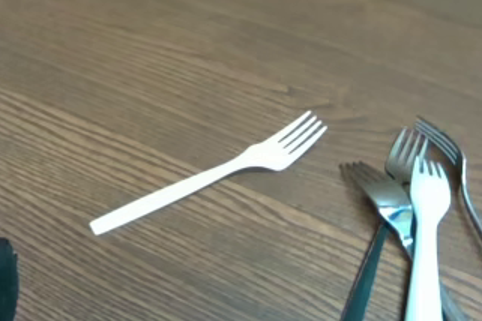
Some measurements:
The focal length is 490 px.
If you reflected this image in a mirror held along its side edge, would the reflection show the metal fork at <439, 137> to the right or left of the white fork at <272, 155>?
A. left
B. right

A

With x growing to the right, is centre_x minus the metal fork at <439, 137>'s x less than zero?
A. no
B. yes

B

